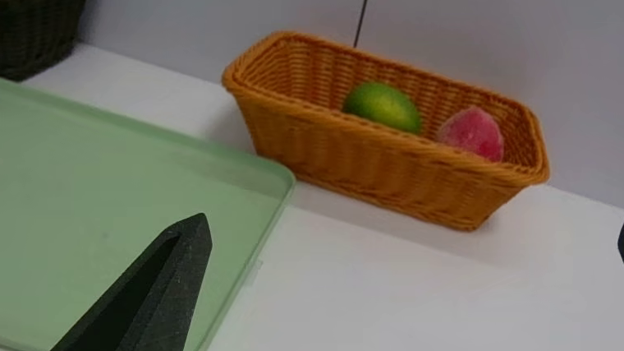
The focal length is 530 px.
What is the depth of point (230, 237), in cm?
41.3
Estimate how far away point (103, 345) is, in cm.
8.2
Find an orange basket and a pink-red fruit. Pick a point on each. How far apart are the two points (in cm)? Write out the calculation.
Orange basket: pixel (380, 168), depth ≈ 46.8 cm
Pink-red fruit: pixel (470, 133), depth ≈ 50.5 cm
Difference across the image ≈ 9.4 cm
Depth difference = 50.5 - 46.8 = 3.7 cm
Distance = √(difference across the image² + depth difference²) = √(9.4² + 3.7²) = 10.1 cm
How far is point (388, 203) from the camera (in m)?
0.499
